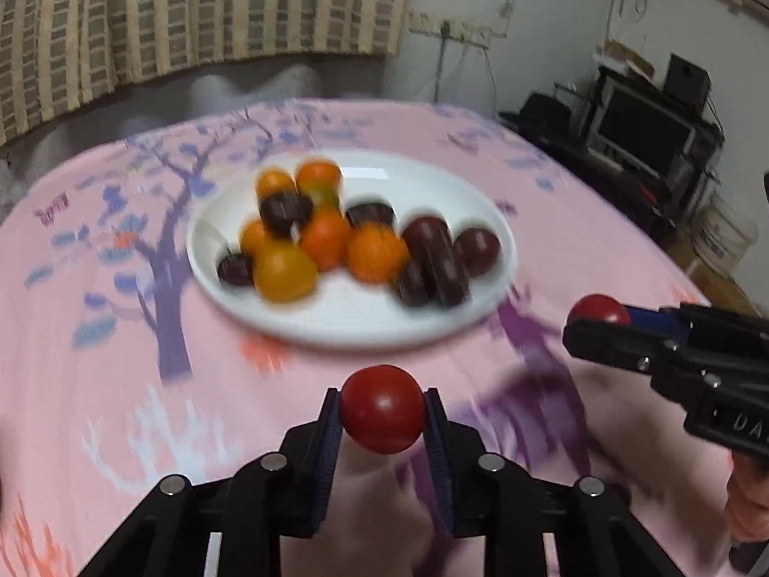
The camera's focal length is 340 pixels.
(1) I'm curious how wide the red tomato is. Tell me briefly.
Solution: To grasp the red tomato, the gripper must open about 1.1 in.
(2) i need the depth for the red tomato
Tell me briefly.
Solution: Relative to the camera, the red tomato sits at a depth of 4.1 in.
